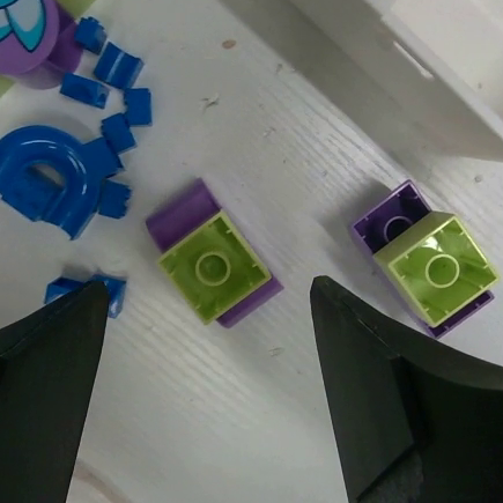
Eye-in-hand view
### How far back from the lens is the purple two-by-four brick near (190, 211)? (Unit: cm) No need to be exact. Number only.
19

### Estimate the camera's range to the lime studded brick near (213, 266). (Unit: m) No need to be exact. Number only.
0.18

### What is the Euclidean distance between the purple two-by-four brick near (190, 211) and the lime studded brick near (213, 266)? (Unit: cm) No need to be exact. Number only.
3

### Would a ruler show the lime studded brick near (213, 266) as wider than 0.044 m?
no

